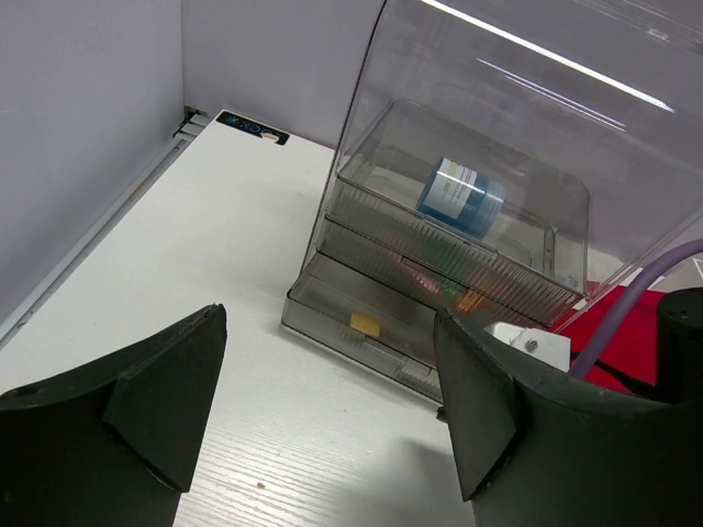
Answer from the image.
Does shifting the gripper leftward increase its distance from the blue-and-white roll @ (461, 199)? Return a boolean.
true
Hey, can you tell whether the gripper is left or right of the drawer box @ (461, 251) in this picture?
left
